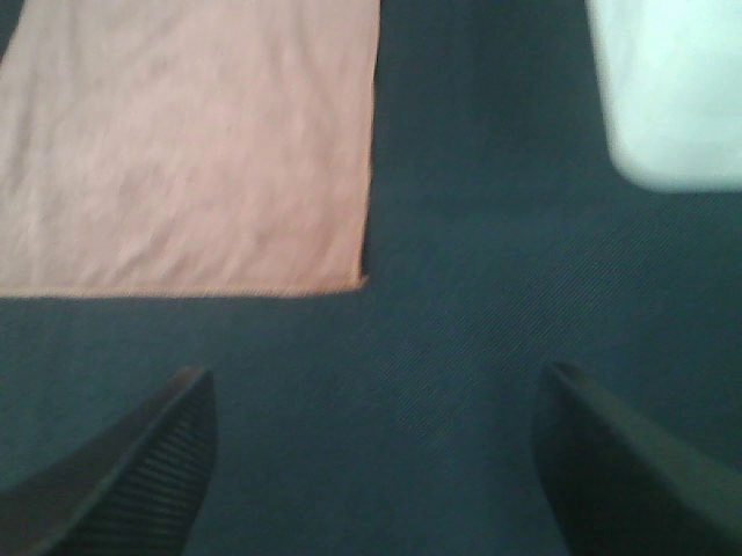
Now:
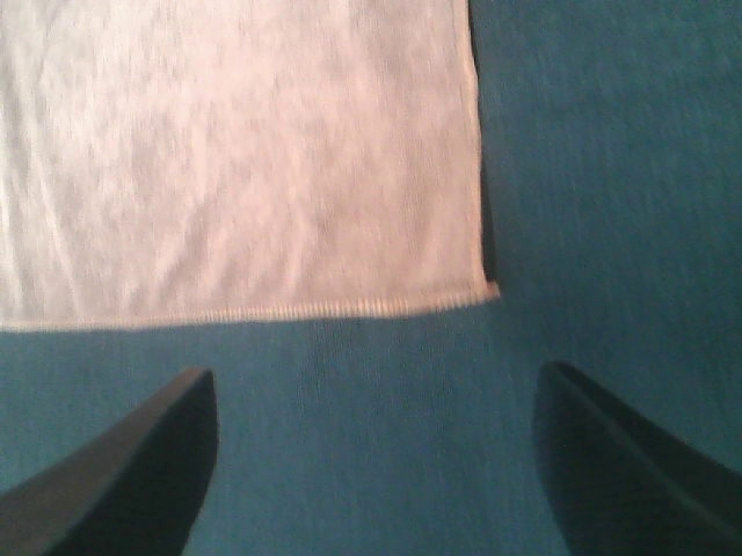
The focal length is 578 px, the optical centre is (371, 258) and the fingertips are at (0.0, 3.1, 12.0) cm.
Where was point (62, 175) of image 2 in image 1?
[53, 188]
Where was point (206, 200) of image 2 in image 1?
[175, 218]
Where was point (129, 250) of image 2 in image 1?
[98, 243]
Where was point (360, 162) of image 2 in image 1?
[293, 207]
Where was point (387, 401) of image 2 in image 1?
[281, 350]
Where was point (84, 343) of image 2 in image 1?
[30, 304]
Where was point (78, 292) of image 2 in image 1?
[39, 268]
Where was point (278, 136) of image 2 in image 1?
[240, 187]
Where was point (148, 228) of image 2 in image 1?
[120, 231]
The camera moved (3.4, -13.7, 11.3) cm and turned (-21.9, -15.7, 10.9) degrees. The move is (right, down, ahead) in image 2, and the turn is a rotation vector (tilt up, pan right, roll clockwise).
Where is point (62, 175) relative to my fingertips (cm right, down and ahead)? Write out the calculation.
In image 1: (53, 188)
Lens distortion: small
Corrected for the turn = (53, 188) rotated by (21.9, 15.7, -10.9) degrees = (188, 13)
Shift in y = 13 − 175 = -162 px
Pixels from centre = 13 − 258 = -245 px
Depth = (focal length × move down − pixels from centre × move ahead) ÷ shift = (578 × (-13.7) − (-245) × 11.3) ÷ (-162) = (-7918.6 − (-2768.5)) ÷ (-162) = -5150.1 ÷ (-162) = 31.8 cm
Right of the camera ≈ -16.8 cm
Down from the camera ≈ -4.5 cm
Offset = (right, down, depth) − fingertips = (-16.8, -4.5, 31.8) − (0.0, 3.1, 12.0) = (-16.8, -7.6, 19.8) cm
Would the fingertips close on that exact spot? no
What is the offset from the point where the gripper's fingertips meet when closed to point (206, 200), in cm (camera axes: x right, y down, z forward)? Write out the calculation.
In image 1: (175, 218)
Lens distortion: small
Corrected for the turn = (175, 218) rotated by (21.9, 15.7, -10.9) degrees = (305, 13)
Shift in y = 13 − 200 = -187 px
Pixels from centre = 13 − 258 = -245 px
Depth = (focal length × move down − pixels from centre × move ahead) ÷ shift = (578 × (-13.7) − (-245) × 11.3) ÷ (-187) = (-7918.6 − (-2768.5)) ÷ (-187) = -5150.1 ÷ (-187) = 27.5 cm
Right of the camera = (x − centre x) × depth ÷ focal length = (206 − 371) × 27.5 ÷ 578 = -7.9 cm
Down from the camera = (y − centre y) × depth ÷ focal length = (200 − 258) × 27.5 ÷ 578 = -2.8 cm
Offset = (right, down, depth) − fingertips = (-7.9, -2.8, 27.5) − (0.0, 3.1, 12.0) = (-7.9, -5.9, 15.5) cm
Would the fingertips close on that exact spot? no
